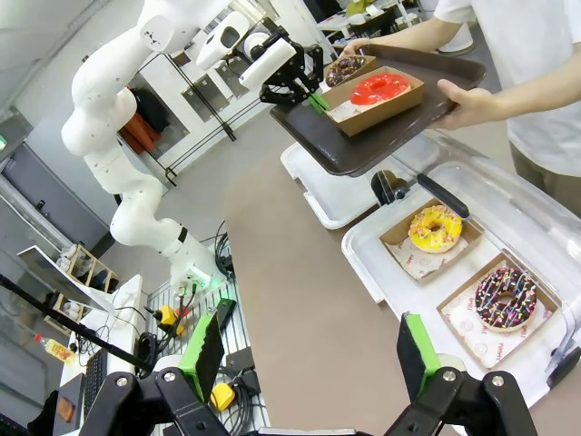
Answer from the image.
Figure out whether the spot at pixel x=497, y=253 or the spot at pixel x=520, y=133 is nearer the camera.

spot at pixel x=497, y=253

How far off is the spot at pixel x=110, y=282 from whoever took this picture? Report lengths in m.

3.12

Which has more distance from the camera: the spot at pixel x=516, y=355 or the spot at pixel x=63, y=69?

spot at pixel x=63, y=69

distance camera the spot at pixel x=47, y=179
Report lengths in m.

3.63

From where this photo was taken, how far away is the spot at pixel x=169, y=195? Report lengths in m.

4.01

